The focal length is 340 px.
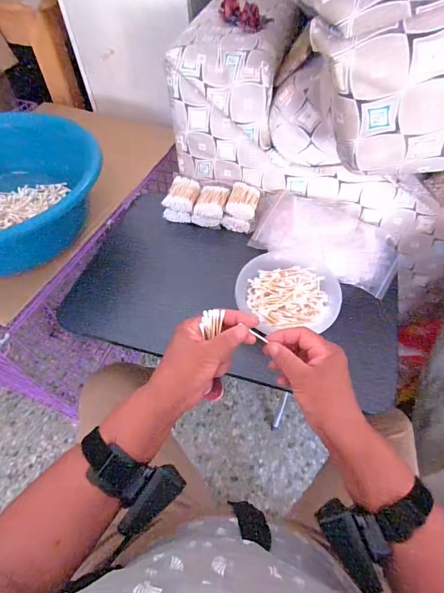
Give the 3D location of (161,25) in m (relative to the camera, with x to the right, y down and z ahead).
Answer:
(-0.147, -0.659, 0.831)

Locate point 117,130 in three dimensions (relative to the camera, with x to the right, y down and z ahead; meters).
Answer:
(-0.302, -0.480, 0.984)

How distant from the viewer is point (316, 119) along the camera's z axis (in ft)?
1.87

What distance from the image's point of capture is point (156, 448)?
35.3 centimetres

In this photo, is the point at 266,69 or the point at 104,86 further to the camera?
the point at 104,86

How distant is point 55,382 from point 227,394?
1.717 feet

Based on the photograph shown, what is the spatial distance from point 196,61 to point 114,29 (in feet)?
1.41

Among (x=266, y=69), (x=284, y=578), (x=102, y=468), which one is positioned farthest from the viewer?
(x=266, y=69)

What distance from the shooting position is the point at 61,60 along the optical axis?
3.274 ft

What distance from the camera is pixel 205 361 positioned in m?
0.36

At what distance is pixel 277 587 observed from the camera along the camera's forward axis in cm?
25.1

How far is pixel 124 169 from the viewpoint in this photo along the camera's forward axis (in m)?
1.04

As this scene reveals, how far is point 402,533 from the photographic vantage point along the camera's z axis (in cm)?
28.9

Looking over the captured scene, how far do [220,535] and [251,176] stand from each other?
598 mm

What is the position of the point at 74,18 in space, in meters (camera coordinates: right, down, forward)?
(-0.340, -0.640, 0.790)

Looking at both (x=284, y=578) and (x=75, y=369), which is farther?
(x=75, y=369)

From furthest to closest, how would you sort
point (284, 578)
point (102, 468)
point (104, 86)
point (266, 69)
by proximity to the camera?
point (104, 86), point (266, 69), point (102, 468), point (284, 578)

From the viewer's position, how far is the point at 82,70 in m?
0.89

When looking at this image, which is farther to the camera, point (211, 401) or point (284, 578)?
point (211, 401)

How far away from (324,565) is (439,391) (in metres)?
0.48

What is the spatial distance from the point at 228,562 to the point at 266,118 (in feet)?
2.02

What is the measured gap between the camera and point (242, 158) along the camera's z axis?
65.9 centimetres

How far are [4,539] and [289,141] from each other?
0.67m
